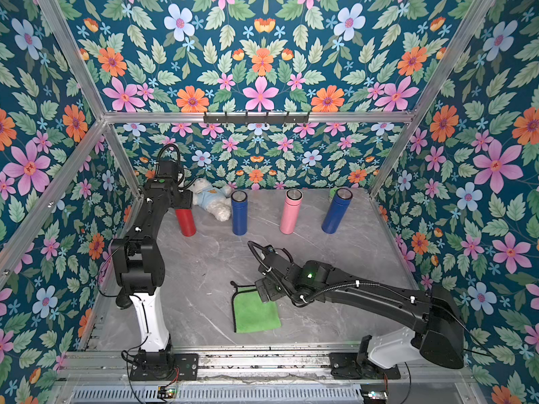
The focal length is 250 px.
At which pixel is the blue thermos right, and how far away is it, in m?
(337, 210), 0.967 m
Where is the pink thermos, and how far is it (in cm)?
(290, 211), 96.5 cm
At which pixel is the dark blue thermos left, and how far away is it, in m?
(239, 204), 0.918 m
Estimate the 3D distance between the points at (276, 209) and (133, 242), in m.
0.730
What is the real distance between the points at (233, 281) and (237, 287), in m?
0.030
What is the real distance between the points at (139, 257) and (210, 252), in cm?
28.7
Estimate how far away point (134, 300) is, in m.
0.580
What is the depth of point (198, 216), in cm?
112.6
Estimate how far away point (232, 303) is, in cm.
85.8
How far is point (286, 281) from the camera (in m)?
0.576
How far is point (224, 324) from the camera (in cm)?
83.8
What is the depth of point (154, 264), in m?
0.538
